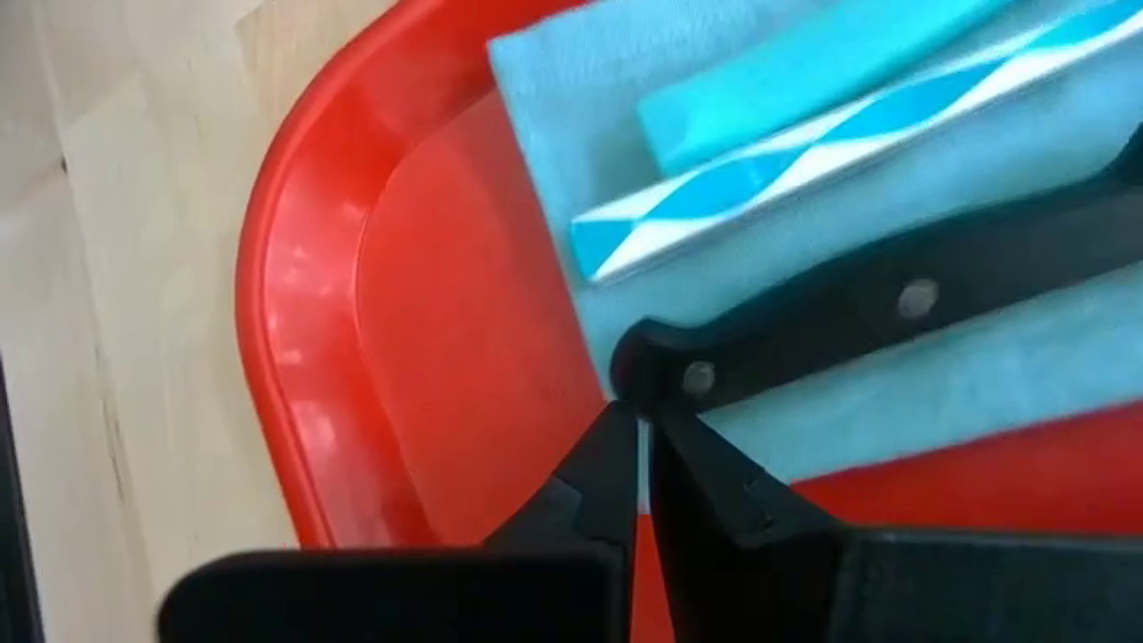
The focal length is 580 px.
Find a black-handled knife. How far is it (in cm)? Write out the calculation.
Location: (970, 265)
Opposite edges: (872, 243), (910, 340)
Span in pixels = sqrt((910 - 872)**2 + (340 - 243)**2) = 104 px
Actual span ~ 1.7 cm
Distance = focal length * actual span / span in pixels = 580 * 1.7 / 104 = 9.5 cm
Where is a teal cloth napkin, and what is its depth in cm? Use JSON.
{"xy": [1042, 363], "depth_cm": 9.5}
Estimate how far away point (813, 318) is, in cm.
9.9
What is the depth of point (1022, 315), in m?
0.095
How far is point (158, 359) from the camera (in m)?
0.183
